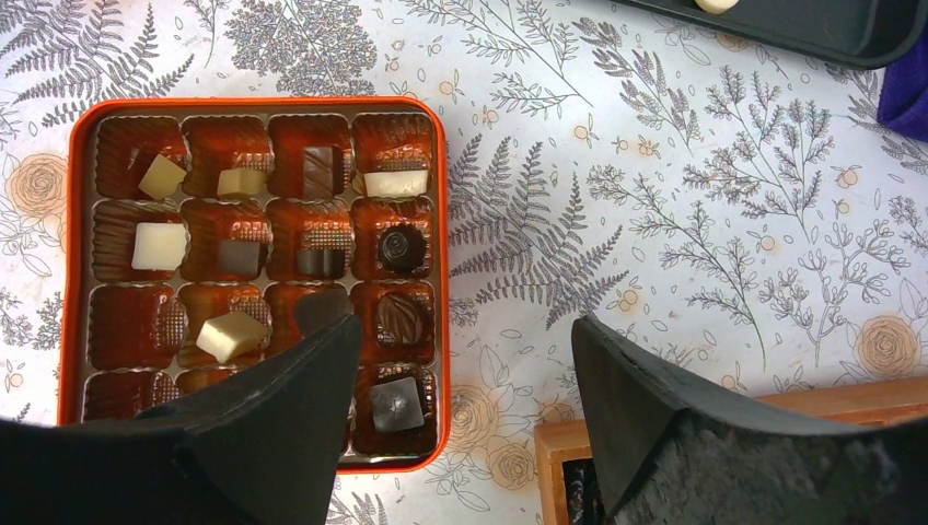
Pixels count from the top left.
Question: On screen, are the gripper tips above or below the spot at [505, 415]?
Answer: Above.

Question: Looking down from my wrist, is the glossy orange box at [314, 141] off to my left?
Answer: Yep.

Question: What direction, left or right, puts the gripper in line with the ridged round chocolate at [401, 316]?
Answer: Left.

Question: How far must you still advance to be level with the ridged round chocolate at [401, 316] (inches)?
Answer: 2.7 inches.

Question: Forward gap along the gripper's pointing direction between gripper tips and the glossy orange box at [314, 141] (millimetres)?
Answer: 143 millimetres.

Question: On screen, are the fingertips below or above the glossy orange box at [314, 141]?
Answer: Below.

